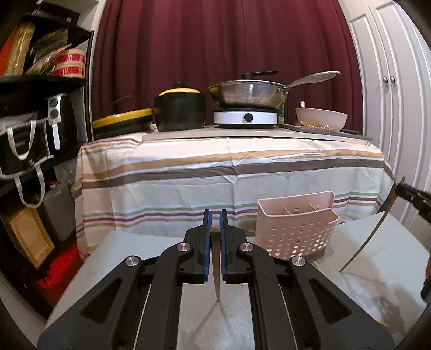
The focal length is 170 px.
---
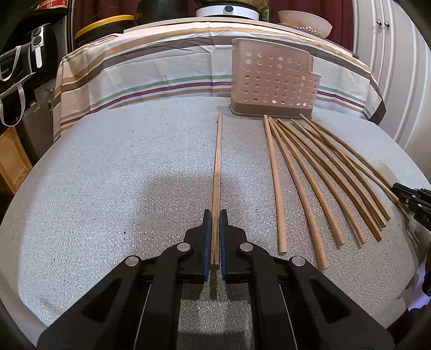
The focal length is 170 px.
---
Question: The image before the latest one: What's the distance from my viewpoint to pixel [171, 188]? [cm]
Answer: 49.0 cm or so.

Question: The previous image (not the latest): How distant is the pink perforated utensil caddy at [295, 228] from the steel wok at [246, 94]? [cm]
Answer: Around 43.9 cm, point to point.

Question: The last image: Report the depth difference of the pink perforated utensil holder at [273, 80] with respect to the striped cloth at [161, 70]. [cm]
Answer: -15.1 cm, approximately.

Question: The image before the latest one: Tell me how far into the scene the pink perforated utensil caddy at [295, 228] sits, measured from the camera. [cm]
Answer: Estimated at 26.5 cm.

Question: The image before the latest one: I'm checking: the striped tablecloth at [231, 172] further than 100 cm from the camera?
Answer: No

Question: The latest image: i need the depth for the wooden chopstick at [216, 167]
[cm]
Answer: Somewhere near 18.1 cm.

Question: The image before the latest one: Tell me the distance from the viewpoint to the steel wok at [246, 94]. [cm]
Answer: I'd say 50.4 cm.

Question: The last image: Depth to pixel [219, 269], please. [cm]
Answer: That's 10.3 cm.

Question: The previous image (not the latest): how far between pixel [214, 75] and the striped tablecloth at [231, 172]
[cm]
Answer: Estimated: 69.2 cm.

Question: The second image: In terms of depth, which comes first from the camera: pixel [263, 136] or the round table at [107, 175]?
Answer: The round table at [107, 175] is closer to the camera.

